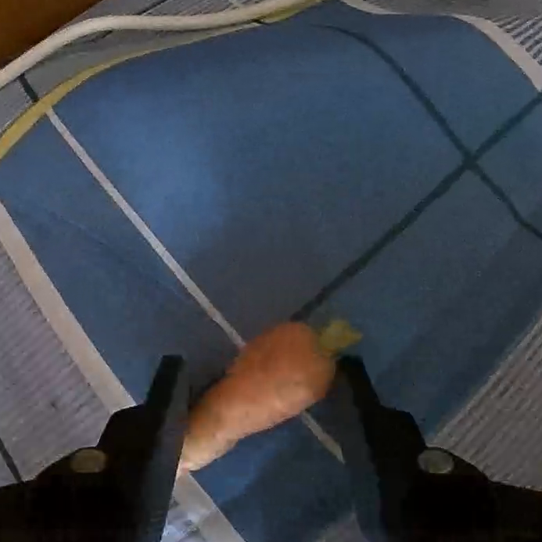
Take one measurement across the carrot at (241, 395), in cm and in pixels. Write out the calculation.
Physical size ≈ 1.8 cm
Endpoints: (225, 372), (266, 430)
Apparent size = √((266 - 225)² + (430 - 372)²) = 71 px
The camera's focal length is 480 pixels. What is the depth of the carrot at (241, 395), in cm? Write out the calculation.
Depth = focal length · physical size / apparent size = 480 · 1.8 / 71 = 12.2 cm
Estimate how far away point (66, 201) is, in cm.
14.6
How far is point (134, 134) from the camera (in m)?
0.147
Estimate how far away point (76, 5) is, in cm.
20.0
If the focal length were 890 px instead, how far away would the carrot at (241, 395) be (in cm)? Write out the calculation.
Depth = focal length · physical size / apparent size = 890 · 1.8 / 71 = 22.6 cm
